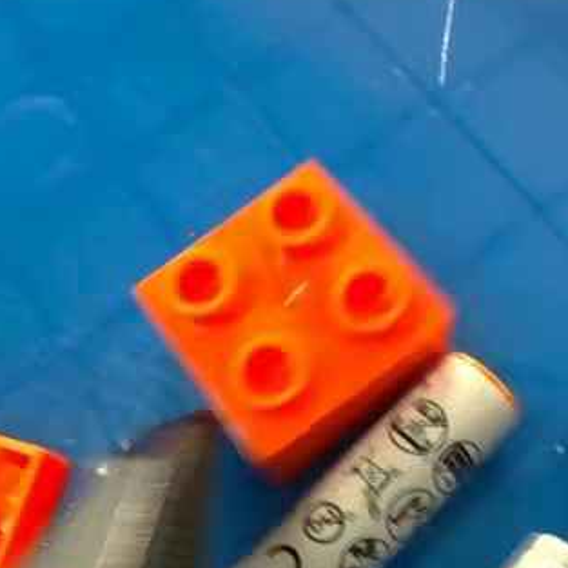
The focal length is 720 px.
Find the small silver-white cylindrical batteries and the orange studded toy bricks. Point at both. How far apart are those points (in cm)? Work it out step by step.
Small silver-white cylindrical batteries: at (369, 505), depth ~ 9.9 cm
Orange studded toy bricks: at (291, 314), depth ~ 9.9 cm
Difference in the image plane ~ 2.8 cm
Depth difference = 9.9 - 9.9 = 0.0 cm
Total distance = sqrt(difference in the image plane**2 + depth difference**2) = sqrt(2.8**2 + 0.0**2) = 2.8 cm
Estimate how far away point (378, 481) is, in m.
0.099
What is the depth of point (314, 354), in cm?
9.7
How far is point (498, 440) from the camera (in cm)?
10.4
